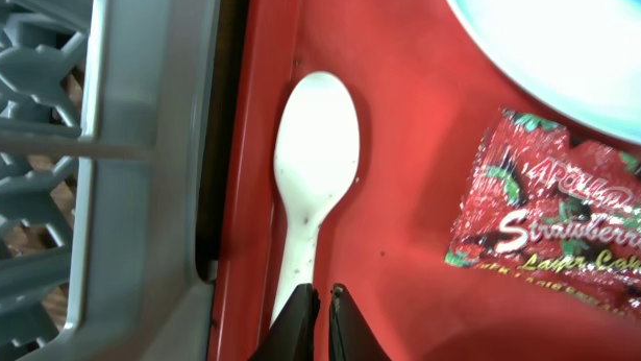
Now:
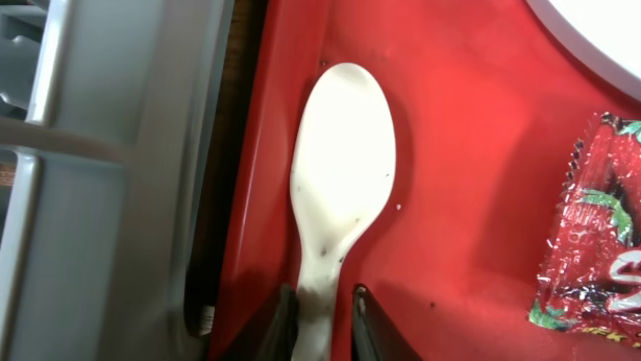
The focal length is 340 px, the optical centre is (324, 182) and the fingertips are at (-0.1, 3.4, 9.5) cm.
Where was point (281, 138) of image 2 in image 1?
[265, 129]
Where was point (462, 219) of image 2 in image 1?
[405, 190]
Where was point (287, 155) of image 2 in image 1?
[270, 143]
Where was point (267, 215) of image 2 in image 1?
[255, 186]
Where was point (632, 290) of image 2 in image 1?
[513, 237]
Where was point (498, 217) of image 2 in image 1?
[431, 188]
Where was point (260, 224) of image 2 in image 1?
[250, 195]
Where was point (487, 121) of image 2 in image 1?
[425, 112]
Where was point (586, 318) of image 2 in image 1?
[482, 258]
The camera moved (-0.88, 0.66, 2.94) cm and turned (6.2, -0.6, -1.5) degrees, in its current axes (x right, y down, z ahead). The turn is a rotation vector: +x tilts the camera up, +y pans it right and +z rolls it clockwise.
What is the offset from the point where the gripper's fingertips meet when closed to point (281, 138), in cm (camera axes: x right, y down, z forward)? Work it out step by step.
Same point in image 1: (265, 129)
Lens distortion: small
Corrected for the turn = (265, 129) rotated by (-6.2, 0.6, 1.5) degrees = (270, 165)
Shift in y = 165 − 138 = 27 px
Pixels from centre = 165 − 182 = -17 px
Depth = (focal length × move down − pixels from centre × move ahead) ÷ shift = (340 × 0.66 − (-17) × 2.94) ÷ 27 = (224.4 − (-49.98)) ÷ 27 = 274.38 ÷ 27 = 10.2 cm
Right of the camera = (x − centre x) × depth ÷ focal length = (281 − 324) × 10.2 ÷ 340 = -1.3 cm
Down from the camera = (y − centre y) × depth ÷ focal length = (138 − 182) × 10.2 ÷ 340 = -1.3 cm
From the fingertips = (right, down, depth) − fingertips = (-1.3, -1.3, 10.2) − (-0.1, 3.4, 9.5) = (-1.2, -4.7, 0.7) cm
If I closed now, would that point be between the fingertips? no
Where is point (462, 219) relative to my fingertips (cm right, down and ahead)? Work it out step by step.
Same point in image 1: (405, 190)
Lens distortion: small
Corrected for the turn = (405, 190) rotated by (-6.2, 0.6, 1.5) degrees = (409, 229)
Shift in x = 409 − 462 = -53 px
Pixels from centre = 409 − 324 = 85 px
Depth = (focal length × move right − pixels from centre × move ahead) ÷ shift = (340 × (-0.88) − 85 × 2.94) ÷ (-53) = (-299.2 − 249.9) ÷ (-53) = -549.1 ÷ (-53) = 10.4 cm
Right of the camera = (x − centre x) × depth ÷ focal length = (462 − 324) × 10.4 ÷ 340 = 4.2 cm
Down from the camera = (y − centre y) × depth ÷ focal length = (219 − 182) × 10.4 ÷ 340 = 1.1 cm
From the fingertips = (right, down, depth) − fingertips = (4.2, 1.1, 10.4) − (-0.1, 3.4, 9.5) = (4.3, -2.3, 0.9) cm
If I closed now, would that point be between the fingertips? no
